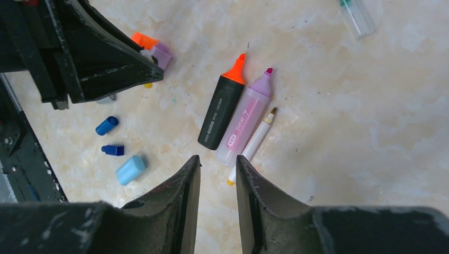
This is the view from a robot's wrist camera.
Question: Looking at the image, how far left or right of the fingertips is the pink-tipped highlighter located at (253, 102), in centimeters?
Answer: 3.1 centimeters to the right.

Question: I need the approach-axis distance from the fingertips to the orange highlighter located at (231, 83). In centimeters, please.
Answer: Roughly 9.5 centimeters.

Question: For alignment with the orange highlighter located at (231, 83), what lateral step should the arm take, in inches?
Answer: 0.4 inches to the right.

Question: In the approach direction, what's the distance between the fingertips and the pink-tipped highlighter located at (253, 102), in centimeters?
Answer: Roughly 7.5 centimeters.

